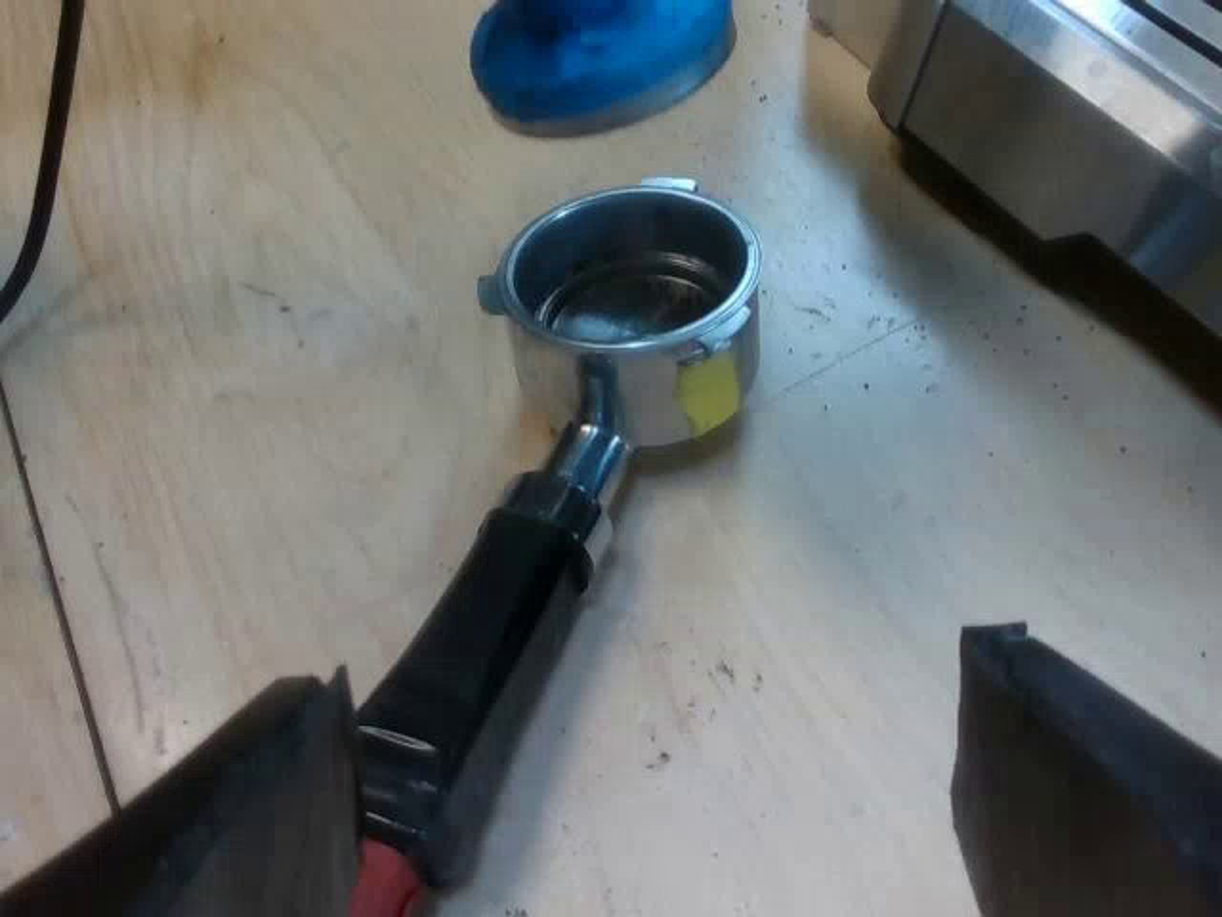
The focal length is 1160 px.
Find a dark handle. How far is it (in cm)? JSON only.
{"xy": [443, 717], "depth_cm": 20.8}
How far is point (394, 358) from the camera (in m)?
0.303
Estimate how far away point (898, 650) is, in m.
0.245
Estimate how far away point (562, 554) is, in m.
0.236
